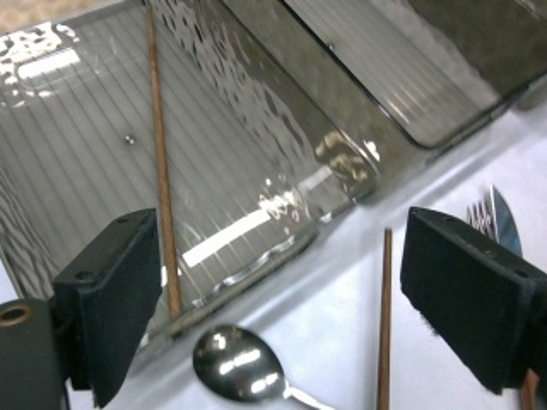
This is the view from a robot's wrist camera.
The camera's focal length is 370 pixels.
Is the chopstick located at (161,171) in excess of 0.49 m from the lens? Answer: No.
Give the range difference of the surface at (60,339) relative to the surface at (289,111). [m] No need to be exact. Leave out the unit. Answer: -0.15
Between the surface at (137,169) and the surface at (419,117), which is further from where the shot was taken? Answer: surface at (419,117)
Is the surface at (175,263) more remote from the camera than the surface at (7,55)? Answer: No.
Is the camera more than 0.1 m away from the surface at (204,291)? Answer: Yes.
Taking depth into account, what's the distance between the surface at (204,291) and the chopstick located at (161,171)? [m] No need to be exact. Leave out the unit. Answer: 0.08
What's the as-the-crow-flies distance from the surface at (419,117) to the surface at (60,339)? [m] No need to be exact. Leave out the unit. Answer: 0.30
